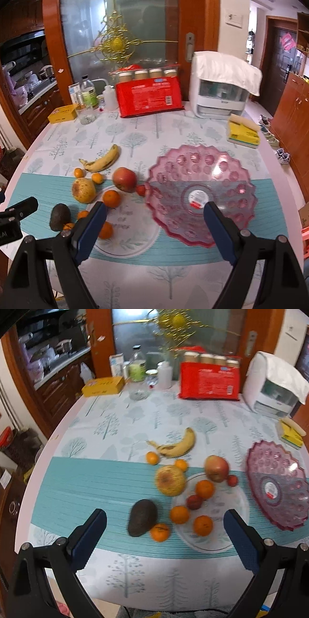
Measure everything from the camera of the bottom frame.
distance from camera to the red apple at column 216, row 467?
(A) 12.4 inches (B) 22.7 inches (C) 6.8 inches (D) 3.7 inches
(A)
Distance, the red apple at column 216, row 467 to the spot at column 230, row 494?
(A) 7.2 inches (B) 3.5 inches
(B)
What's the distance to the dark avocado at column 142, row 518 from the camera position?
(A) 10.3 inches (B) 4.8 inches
(A)
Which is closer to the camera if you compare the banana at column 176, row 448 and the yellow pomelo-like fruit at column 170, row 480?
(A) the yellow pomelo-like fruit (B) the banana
(A)
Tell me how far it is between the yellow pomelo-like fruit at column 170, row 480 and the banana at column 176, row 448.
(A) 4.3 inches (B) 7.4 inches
(A)
